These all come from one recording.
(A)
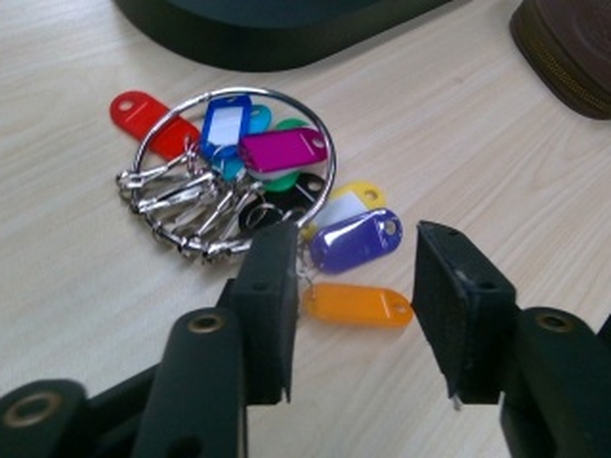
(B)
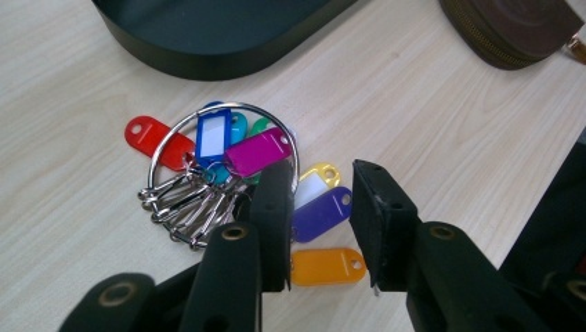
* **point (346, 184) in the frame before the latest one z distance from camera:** 20.5 cm.
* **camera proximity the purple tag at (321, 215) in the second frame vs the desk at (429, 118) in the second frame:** The purple tag.
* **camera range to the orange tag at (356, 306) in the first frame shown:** 16.8 cm.
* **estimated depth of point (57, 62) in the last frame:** 18.8 cm.
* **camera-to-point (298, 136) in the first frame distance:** 19.5 cm.
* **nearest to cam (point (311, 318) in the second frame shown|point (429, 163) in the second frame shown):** Point (311, 318) in the second frame shown.
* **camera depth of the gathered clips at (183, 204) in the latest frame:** 17.2 cm.
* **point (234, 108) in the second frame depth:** 19.4 cm.
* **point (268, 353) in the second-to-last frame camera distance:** 7.5 cm.
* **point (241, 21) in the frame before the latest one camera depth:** 19.6 cm.
